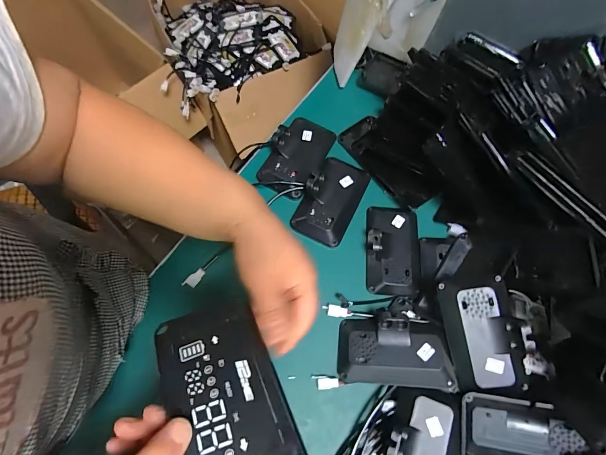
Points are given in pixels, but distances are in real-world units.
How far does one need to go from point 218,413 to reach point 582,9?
0.685 m

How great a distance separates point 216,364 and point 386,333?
27.3cm

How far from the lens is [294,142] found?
58.3 centimetres

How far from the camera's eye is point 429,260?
0.528 meters

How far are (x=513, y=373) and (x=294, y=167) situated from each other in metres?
0.445

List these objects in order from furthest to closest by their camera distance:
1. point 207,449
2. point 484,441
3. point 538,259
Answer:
point 538,259, point 484,441, point 207,449

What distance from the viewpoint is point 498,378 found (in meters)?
0.418

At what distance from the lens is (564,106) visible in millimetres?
501

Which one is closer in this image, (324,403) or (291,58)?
(324,403)

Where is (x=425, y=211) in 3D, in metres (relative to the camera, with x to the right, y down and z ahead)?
(0.220, -0.028, 0.574)

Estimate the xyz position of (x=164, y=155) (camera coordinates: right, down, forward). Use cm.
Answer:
(-12.6, -6.5, 29.2)

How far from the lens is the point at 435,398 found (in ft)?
1.422

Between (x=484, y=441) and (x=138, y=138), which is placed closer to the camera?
(x=138, y=138)

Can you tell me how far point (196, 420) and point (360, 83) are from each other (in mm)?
646

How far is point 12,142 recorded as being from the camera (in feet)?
0.741

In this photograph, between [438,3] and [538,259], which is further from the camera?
[438,3]

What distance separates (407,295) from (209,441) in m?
0.374

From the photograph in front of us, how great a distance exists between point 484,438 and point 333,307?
254 millimetres

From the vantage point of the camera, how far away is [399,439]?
0.397 m

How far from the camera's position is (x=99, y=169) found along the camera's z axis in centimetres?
29.5

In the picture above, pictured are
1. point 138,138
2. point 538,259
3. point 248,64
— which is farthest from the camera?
point 248,64

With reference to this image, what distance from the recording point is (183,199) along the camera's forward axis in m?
0.296

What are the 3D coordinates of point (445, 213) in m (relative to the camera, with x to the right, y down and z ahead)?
(0.254, -0.025, 0.570)
